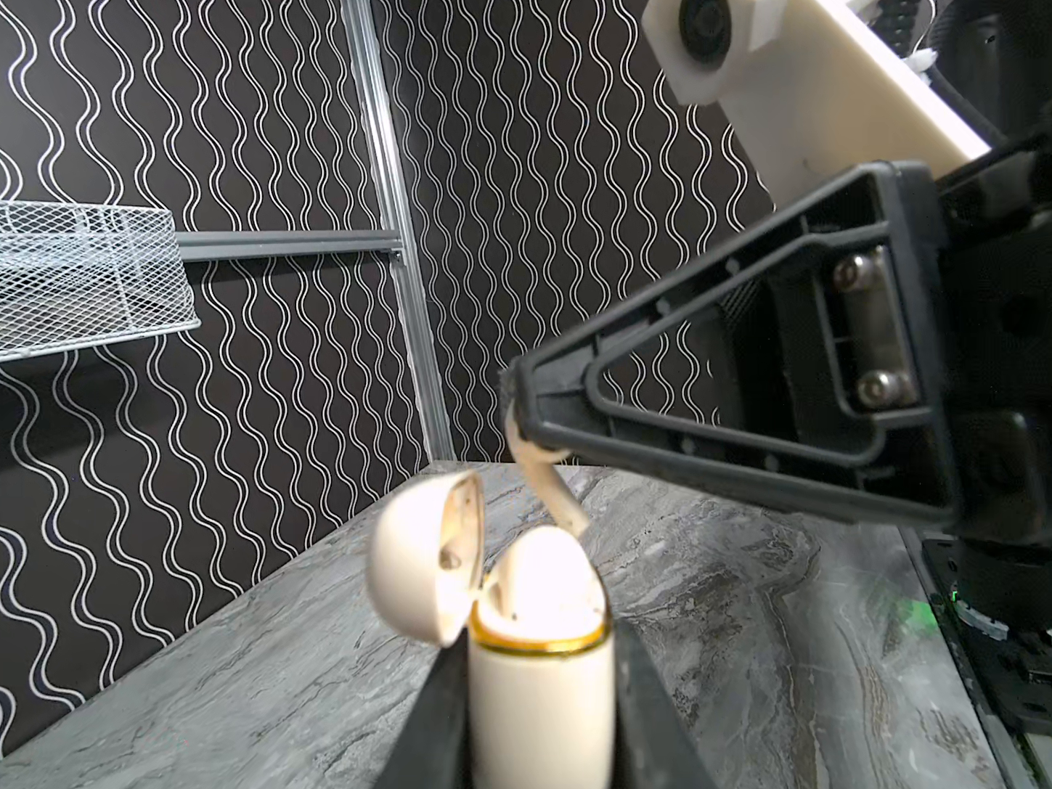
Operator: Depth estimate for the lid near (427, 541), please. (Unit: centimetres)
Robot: About 6.9 cm from the camera.
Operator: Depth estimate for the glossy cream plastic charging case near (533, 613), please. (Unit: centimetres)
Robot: About 7.0 cm from the camera.
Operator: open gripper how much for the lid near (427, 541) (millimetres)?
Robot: I'd put it at 19 mm.
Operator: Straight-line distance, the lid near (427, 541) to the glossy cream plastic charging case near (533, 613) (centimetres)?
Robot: About 1.8 cm, straight-line.
